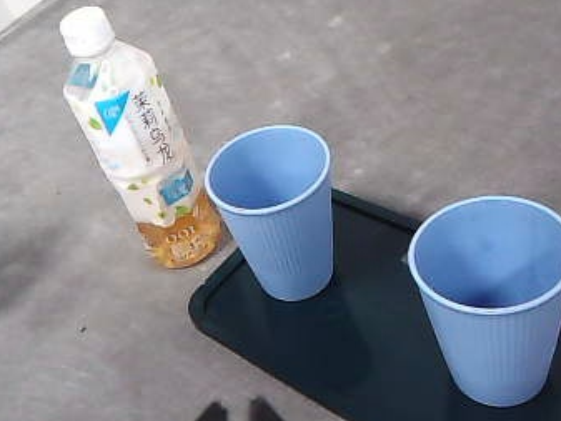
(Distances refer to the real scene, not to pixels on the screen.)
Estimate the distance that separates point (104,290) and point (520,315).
34.0cm

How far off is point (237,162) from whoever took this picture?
51.9cm

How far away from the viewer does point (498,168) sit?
59.5cm

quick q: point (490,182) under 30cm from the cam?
no

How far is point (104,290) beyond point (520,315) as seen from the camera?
22.0cm

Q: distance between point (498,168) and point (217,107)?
27.8cm

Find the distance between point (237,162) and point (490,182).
20.1cm

